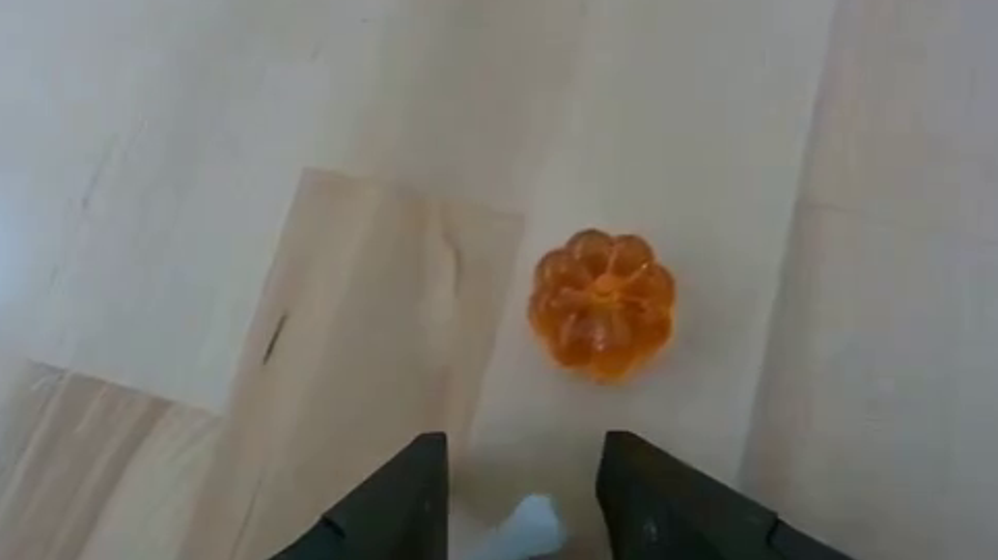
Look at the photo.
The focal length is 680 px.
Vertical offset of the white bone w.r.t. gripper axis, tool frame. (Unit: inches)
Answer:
0.5 down
